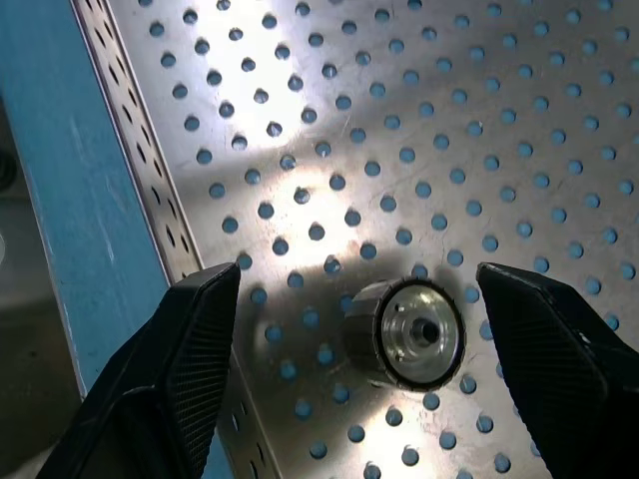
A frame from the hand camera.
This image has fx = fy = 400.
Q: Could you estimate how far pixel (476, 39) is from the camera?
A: That's 16.3 centimetres.
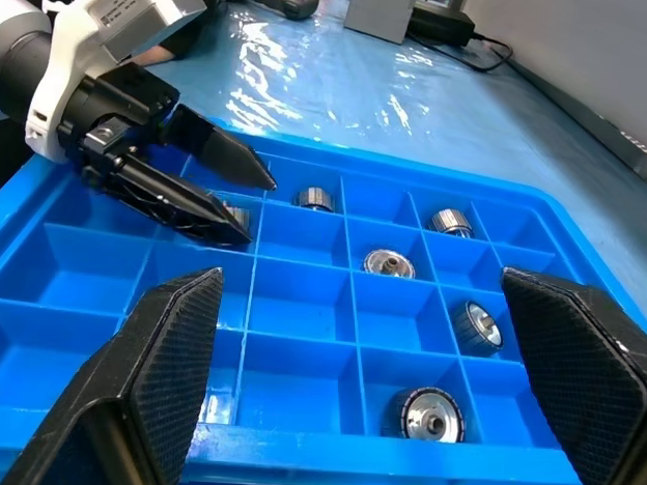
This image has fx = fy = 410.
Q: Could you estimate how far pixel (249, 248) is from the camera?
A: That's 24.4 centimetres.
